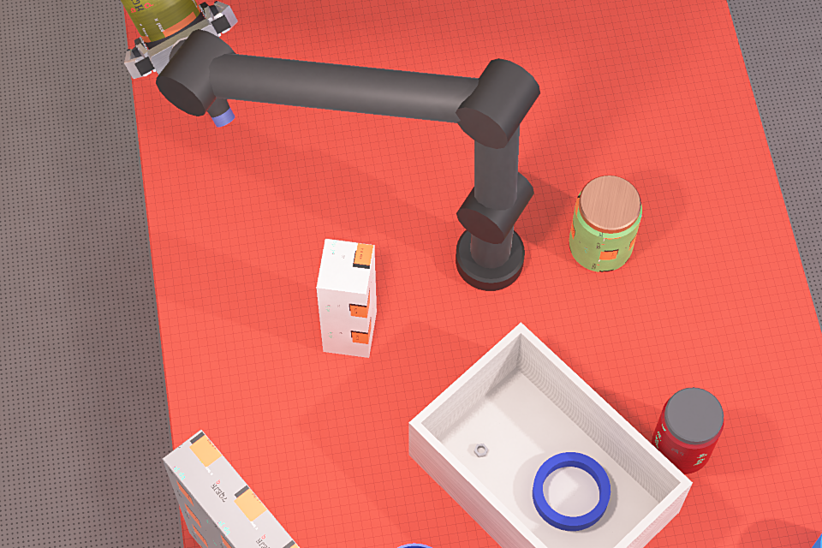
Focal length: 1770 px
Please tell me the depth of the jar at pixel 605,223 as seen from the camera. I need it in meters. 2.34
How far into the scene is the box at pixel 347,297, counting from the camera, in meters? 2.23
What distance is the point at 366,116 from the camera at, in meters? 2.56
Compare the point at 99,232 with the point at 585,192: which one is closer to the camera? point at 585,192
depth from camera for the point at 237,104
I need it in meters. 2.57
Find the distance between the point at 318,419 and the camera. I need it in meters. 2.36
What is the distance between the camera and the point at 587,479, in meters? 2.32
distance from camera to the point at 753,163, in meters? 2.53
